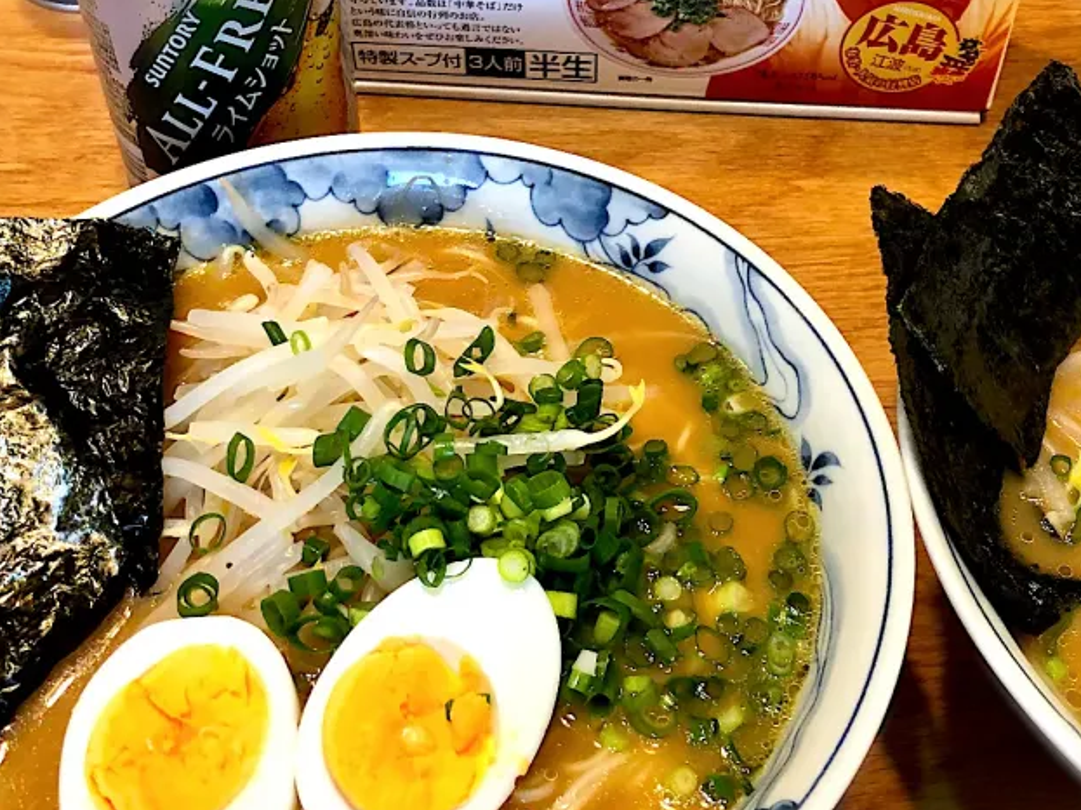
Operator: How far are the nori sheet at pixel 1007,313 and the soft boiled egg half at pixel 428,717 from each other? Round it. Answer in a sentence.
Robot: It comes to 0.14 meters.
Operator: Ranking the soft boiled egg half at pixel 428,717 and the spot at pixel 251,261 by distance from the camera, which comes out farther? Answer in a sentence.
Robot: The spot at pixel 251,261 is deeper.
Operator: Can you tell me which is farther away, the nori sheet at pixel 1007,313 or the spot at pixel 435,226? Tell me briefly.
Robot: The spot at pixel 435,226.
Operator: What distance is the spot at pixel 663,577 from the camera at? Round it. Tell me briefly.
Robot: Depth: 0.38 meters.
